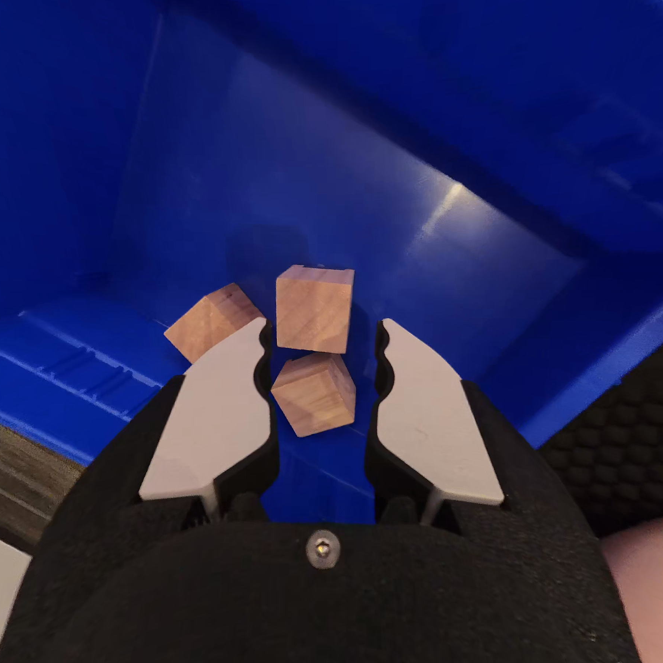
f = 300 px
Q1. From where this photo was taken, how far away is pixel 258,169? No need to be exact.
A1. 17 centimetres

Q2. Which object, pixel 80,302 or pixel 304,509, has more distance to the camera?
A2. pixel 80,302

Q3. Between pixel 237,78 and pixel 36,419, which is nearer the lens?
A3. pixel 36,419

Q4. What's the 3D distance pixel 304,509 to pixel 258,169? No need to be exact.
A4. 19 centimetres

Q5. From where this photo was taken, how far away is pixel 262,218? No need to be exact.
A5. 18 centimetres

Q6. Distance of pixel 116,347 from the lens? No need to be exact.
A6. 18 centimetres

